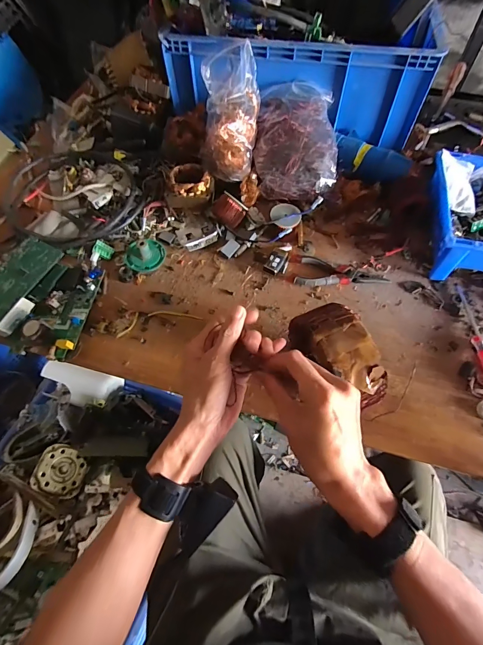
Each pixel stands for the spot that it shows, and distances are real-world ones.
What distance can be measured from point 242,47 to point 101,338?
1.693 ft

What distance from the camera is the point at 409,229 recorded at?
58.1 cm

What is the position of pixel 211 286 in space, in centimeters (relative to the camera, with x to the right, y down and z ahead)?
(-5.0, -6.0, 55.2)

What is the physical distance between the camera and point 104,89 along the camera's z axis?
0.760 metres

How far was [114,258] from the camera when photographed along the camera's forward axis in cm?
58.5

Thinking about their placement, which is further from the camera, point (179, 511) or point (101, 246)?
point (101, 246)

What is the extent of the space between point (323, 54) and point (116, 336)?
0.564 metres

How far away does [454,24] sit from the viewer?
3.025 feet

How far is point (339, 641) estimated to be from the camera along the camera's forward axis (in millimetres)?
429

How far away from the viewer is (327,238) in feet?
1.938

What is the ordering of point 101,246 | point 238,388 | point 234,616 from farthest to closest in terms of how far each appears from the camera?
point 101,246, point 234,616, point 238,388

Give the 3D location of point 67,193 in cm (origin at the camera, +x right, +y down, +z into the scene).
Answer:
(-32.9, -24.3, 63.2)

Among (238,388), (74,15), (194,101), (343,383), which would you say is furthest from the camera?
(74,15)

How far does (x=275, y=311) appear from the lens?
527 millimetres

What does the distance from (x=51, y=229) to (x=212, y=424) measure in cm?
48.7

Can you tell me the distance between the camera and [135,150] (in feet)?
2.220

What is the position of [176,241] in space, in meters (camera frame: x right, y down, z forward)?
(-0.114, -0.144, 0.592)

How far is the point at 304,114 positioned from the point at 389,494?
59.4cm

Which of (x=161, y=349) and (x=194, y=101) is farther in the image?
(x=194, y=101)

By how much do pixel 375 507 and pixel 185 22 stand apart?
81.0cm

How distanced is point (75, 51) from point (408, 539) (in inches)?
53.88

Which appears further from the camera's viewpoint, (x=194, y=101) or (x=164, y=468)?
(x=194, y=101)

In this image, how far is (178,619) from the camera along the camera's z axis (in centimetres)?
43.1
